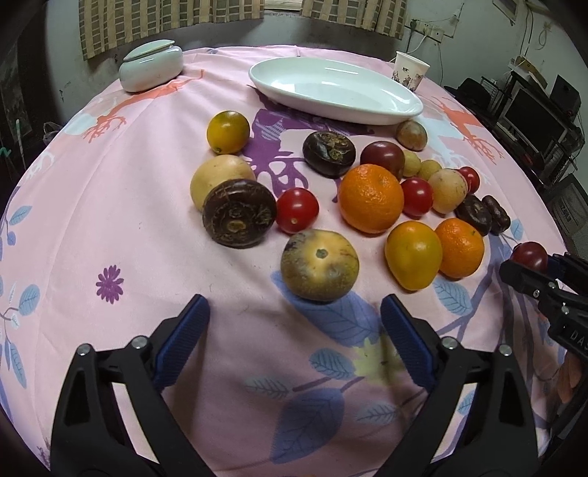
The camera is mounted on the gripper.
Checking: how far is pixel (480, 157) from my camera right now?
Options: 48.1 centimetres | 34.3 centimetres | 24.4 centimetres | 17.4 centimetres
24.4 centimetres
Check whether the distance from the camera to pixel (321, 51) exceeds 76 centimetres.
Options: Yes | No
No
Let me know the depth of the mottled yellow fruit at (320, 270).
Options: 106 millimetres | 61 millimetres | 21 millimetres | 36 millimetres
106 millimetres
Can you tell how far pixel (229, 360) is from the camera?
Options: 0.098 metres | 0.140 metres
0.098 metres
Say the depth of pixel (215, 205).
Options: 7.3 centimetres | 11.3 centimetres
11.3 centimetres
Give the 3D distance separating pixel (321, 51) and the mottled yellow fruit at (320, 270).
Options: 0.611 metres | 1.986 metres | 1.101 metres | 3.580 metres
0.611 metres
